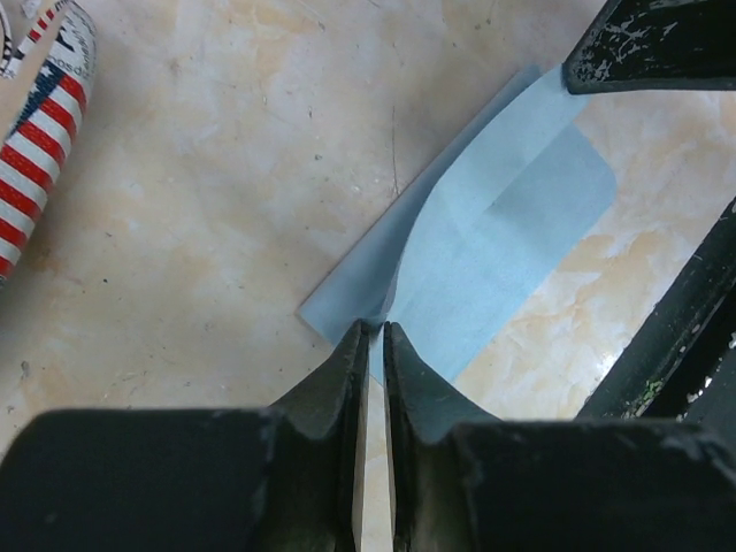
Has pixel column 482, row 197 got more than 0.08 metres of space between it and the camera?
Yes

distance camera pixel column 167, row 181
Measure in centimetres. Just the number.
16.4

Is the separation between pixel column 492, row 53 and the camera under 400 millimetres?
Yes

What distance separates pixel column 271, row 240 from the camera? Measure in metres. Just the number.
0.172

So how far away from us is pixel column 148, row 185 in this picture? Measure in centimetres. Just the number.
16.3

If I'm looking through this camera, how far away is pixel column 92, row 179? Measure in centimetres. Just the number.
16.0

